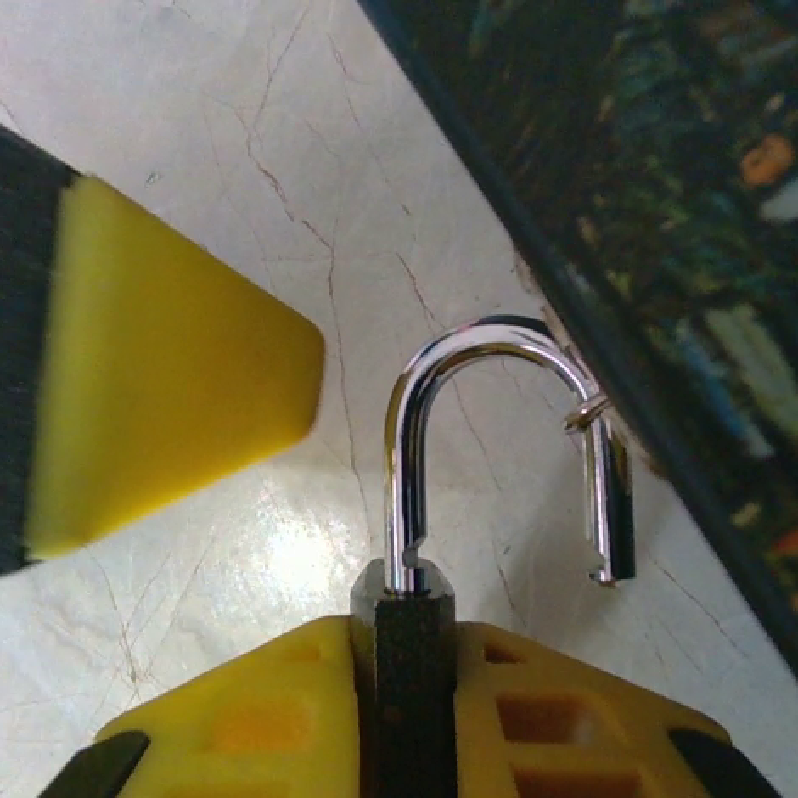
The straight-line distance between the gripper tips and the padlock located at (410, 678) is 0.021 m.
